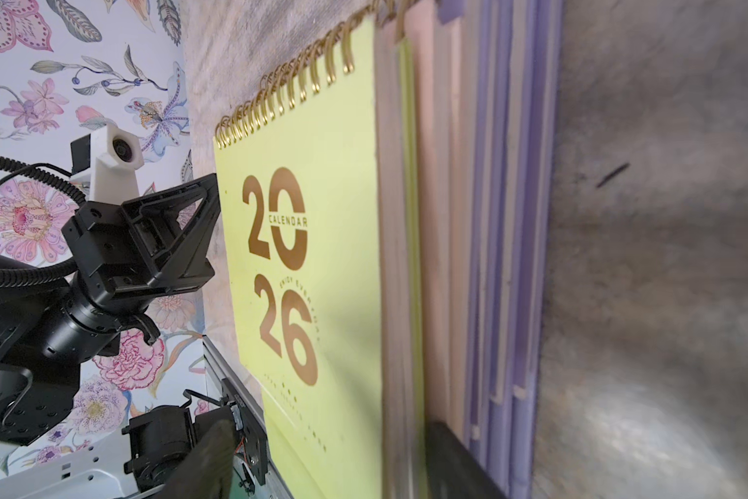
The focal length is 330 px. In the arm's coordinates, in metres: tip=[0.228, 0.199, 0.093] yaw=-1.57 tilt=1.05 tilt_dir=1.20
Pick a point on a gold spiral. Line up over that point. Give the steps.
Gold spiral: pixel (275, 82)
Where the gripper would land: (356, 436)
Gap right in the picture ≈ -0.043 m
Gap up in the picture ≈ 0.105 m
Picture right, in the arm's axes = (cos(yaw), sin(yaw)) = (cos(-1.57), sin(-1.57)) = (0.001, -1.000)
Picture up, in the arm's axes = (-sin(yaw), cos(yaw)) = (1.000, 0.001)
Move = gap right × picture right + gap up × picture up = -0.043 × (0.001, -1.000) + 0.105 × (1.000, 0.001) = (0.105, 0.043) m
Target = tip + move = (0.228, 0.199) + (0.105, 0.043) = (0.333, 0.242) m
Distance to move = √(0.105² + 0.043²) = 0.113 m
Lined up to begin with (within 0.02 m)? 0.113 ≥ 0.02, so no
